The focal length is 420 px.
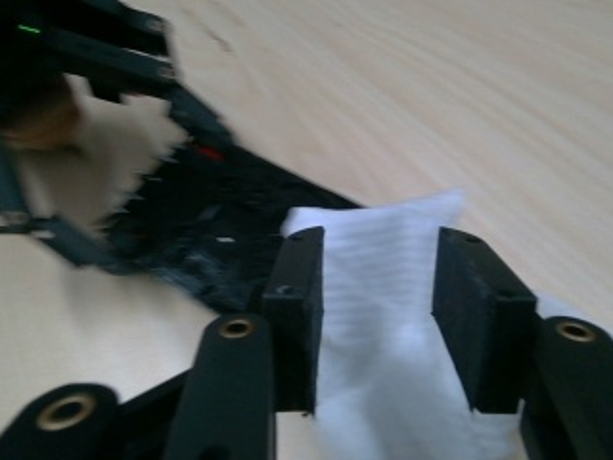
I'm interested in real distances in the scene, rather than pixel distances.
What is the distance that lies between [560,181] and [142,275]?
208 mm

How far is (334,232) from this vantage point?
0.18 m

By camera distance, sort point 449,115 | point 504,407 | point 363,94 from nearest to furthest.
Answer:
1. point 504,407
2. point 449,115
3. point 363,94

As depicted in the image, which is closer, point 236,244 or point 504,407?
point 504,407

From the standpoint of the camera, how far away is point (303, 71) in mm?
283

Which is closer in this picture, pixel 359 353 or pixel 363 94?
pixel 359 353

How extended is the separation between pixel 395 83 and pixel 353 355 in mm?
178

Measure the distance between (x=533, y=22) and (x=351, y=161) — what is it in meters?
0.18

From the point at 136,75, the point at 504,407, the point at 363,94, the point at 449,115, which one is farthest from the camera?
the point at 363,94

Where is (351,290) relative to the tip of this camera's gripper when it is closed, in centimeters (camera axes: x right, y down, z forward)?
(0.1, 1.8, 5.9)

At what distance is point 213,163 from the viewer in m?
0.19

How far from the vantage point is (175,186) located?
7.35 inches

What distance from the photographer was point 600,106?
0.22 meters

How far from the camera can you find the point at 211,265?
165 mm

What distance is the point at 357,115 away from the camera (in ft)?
0.81

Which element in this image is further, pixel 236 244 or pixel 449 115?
pixel 449 115

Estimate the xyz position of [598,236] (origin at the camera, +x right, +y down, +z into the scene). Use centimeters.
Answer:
(13.1, 0.3, 17.6)

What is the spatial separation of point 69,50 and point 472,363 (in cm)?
19.0

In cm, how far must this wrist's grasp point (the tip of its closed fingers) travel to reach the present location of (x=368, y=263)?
6.3

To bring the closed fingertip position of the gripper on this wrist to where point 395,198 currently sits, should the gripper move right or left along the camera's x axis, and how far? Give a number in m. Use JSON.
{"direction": "right", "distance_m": 0.027}

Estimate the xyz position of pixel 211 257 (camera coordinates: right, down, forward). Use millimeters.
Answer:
(-37, 11, 167)

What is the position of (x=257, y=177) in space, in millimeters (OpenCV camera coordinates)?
(-21, -23, 185)

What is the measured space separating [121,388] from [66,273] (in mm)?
72

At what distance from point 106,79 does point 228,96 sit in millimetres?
97

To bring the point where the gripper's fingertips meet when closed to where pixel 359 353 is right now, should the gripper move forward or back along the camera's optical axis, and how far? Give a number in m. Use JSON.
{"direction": "forward", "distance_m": 0.049}

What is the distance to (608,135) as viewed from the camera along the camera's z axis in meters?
0.21

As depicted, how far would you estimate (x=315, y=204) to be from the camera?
0.18 m
